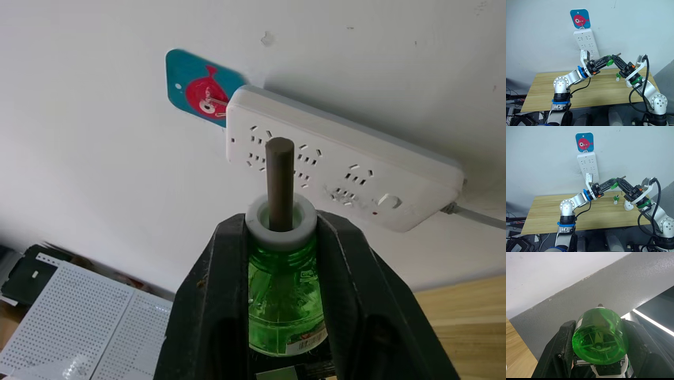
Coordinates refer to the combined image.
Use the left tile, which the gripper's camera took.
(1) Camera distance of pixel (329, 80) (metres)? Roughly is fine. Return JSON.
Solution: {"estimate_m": 0.22}
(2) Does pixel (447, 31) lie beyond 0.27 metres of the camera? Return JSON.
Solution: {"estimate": false}
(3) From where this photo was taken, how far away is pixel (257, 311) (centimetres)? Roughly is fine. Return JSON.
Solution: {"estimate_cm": 10}
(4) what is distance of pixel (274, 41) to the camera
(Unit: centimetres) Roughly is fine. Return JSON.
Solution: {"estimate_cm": 21}
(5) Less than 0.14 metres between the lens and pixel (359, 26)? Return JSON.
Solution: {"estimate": false}
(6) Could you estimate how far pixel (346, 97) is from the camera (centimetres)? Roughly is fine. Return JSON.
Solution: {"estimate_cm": 22}
